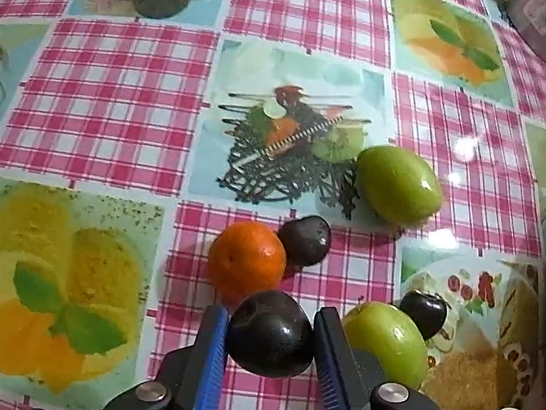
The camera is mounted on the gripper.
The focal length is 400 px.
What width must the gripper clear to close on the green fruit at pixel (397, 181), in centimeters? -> 4.9 cm.
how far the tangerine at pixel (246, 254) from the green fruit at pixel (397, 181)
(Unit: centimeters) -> 8.7 cm.
